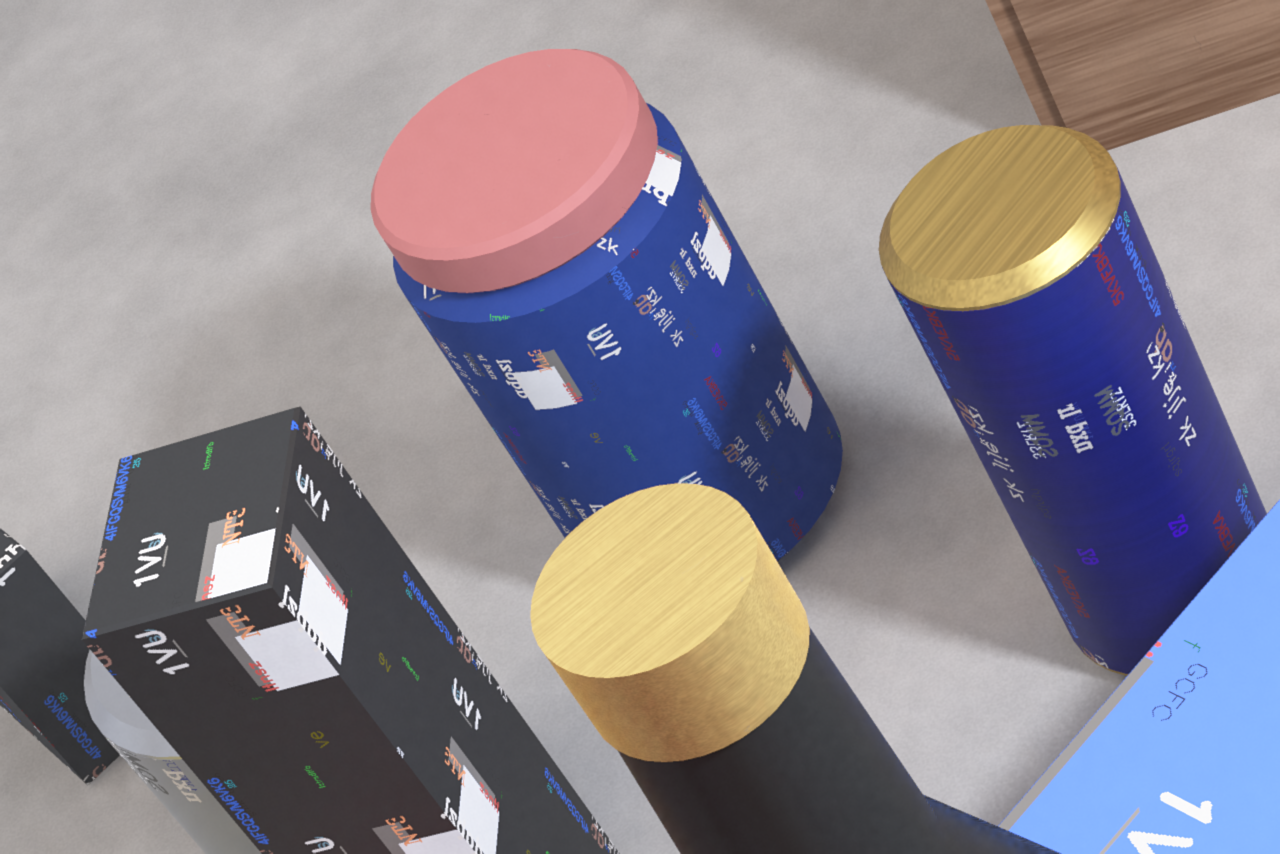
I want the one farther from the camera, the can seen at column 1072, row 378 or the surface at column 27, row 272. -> the surface at column 27, row 272
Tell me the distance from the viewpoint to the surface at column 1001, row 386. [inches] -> approximately 26.4 in
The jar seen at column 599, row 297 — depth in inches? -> approximately 29.3 in
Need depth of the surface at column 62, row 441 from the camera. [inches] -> approximately 38.6 in
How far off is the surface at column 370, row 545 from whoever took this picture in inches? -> approximately 24.4 in
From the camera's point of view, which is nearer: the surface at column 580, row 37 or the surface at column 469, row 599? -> the surface at column 469, row 599
